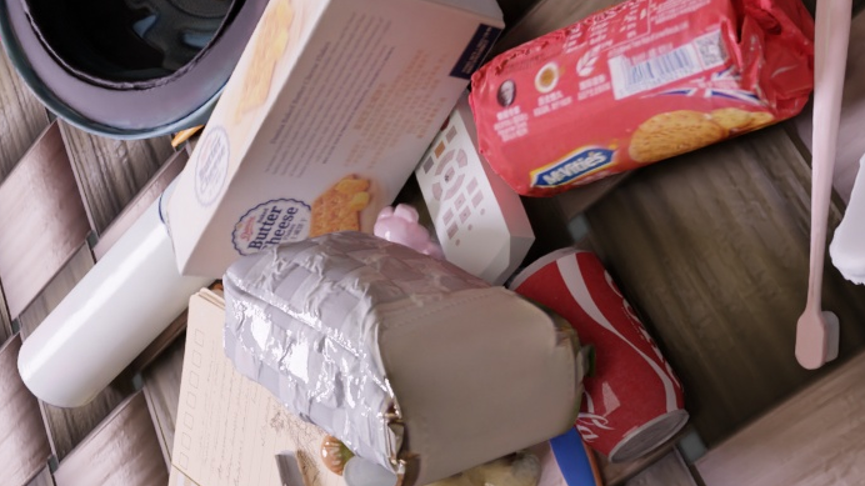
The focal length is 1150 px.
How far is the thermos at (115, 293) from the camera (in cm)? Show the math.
Edge pixels: (176, 186), (18, 354)
Physical size across the view ≈ 15.7 cm
Apparent size = √((176 - 18)² + (354 - 186)²) = 231 px
Depth = focal length · physical size / apparent size = 1150 · 15.7 / 231 = 78.2 cm
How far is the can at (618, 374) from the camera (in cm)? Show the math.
Edge pixels: (543, 255), (654, 450)
Physical size across the view ≈ 10.8 cm
Apparent size = √((654 - 543)² + (450 - 255)²) = 224 px
Depth = focal length · physical size / apparent size = 1150 · 10.8 / 224 = 55.4 cm
